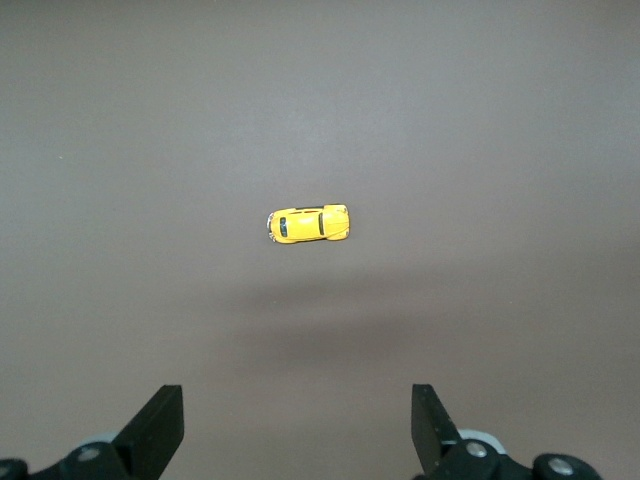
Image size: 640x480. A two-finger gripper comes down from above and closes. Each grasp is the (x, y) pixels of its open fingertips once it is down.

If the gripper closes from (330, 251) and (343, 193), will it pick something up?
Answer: Yes

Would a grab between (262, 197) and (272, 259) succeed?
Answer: No

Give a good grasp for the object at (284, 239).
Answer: [[306, 199], [310, 246]]

